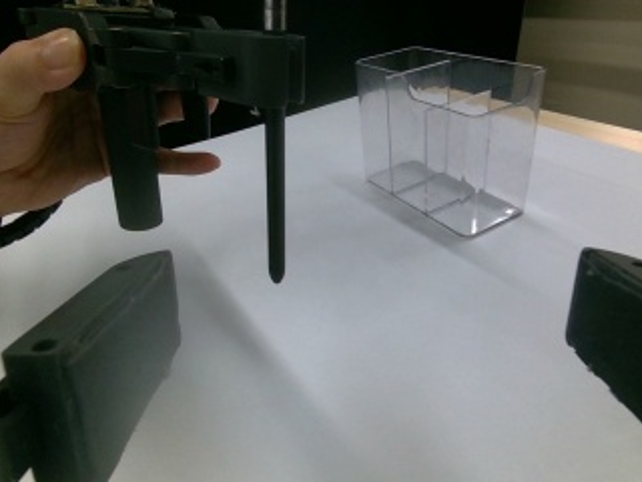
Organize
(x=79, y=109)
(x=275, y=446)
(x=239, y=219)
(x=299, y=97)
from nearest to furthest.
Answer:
1. (x=299, y=97)
2. (x=275, y=446)
3. (x=79, y=109)
4. (x=239, y=219)

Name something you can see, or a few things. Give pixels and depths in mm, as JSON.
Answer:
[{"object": "box", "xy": [452, 131], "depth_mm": 259}]

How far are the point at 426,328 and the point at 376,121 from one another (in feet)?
0.56

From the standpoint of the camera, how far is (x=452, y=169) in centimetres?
27.2

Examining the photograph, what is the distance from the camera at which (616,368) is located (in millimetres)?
73

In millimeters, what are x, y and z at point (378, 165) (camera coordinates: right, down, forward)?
(46, -60, 350)

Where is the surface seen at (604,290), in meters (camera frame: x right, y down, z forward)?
(0.050, 0.009, 0.074)

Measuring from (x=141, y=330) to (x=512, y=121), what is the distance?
0.824 ft

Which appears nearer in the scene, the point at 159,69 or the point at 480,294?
the point at 159,69

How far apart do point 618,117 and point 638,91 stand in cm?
8.8

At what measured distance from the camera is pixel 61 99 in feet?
0.72

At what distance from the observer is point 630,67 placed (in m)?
1.17

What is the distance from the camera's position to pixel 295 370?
21.7 centimetres

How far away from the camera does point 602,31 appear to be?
118.5 centimetres

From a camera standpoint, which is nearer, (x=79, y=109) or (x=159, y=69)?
(x=159, y=69)

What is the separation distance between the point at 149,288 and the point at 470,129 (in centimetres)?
22.3

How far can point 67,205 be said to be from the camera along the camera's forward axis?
1.381ft

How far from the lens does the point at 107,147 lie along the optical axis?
0.731 ft
